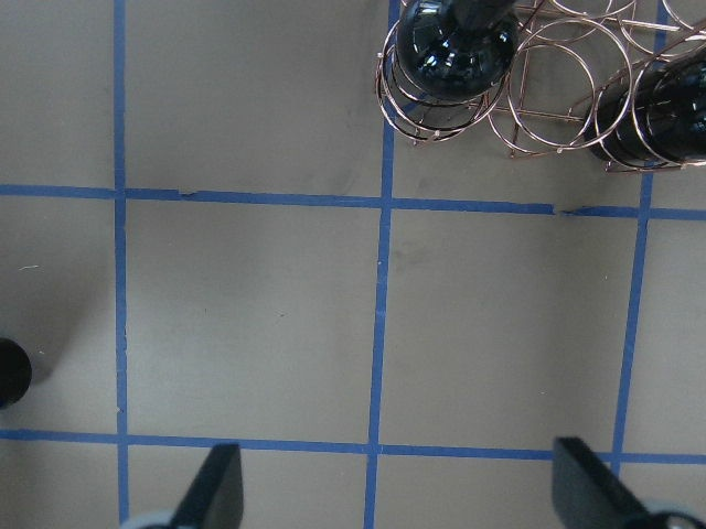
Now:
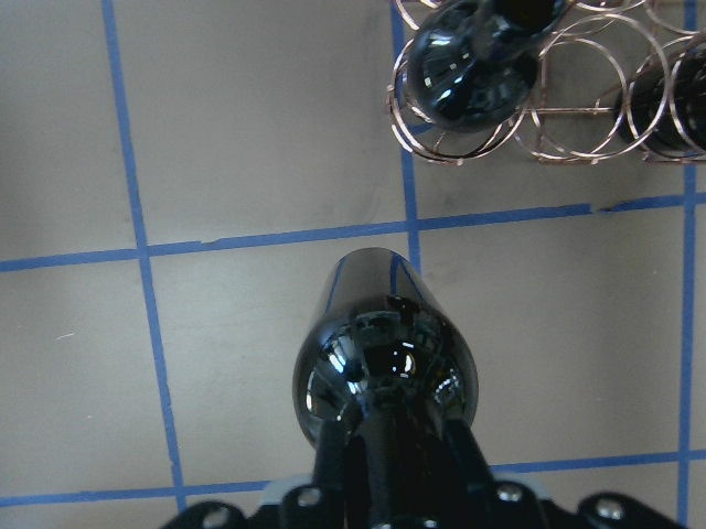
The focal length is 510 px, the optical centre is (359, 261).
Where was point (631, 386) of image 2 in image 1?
[572, 383]
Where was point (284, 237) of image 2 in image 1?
[261, 198]
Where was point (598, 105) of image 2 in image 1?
[570, 113]
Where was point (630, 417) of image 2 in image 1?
[568, 413]
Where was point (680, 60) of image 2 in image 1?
[643, 69]
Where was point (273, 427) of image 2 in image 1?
[224, 384]
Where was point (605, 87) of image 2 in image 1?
[577, 98]
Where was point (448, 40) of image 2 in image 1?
[435, 8]
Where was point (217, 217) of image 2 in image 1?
[199, 170]
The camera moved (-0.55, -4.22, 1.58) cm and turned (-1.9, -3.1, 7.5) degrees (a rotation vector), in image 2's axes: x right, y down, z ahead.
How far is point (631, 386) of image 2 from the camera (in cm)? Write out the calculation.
Same point in image 1: (572, 383)
Lens distortion: small
With the camera's turn undone = (572, 383) rotated by (1.9, 3.1, -7.5) degrees = (617, 337)
Shift in y = 337 - 386 = -49 px
Pixels from centre = 337 - 261 = 76 px
Depth = (focal length · move down - pixels from centre · move ahead) / shift = (510 · (-4.22) - 76 · 1.58) / (-49) = (-2152.2 - 120.08) / (-49) = -2272.28 / (-49) = 46.4 cm
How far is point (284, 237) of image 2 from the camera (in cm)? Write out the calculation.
Same point in image 1: (261, 198)
Lens distortion: small
With the camera's turn undone = (261, 198) rotated by (1.9, 3.1, -7.5) degrees = (281, 193)
Shift in y = 193 - 237 = -44 px
Pixels from centre = 193 - 261 = -68 px
Depth = (focal length · move down - pixels from centre · move ahead) / shift = (510 · (-4.22) - (-68) · 1.58) / (-44) = (-2152.2 - (-107.44)) / (-44) = -2044.76 / (-44) = 46.5 cm
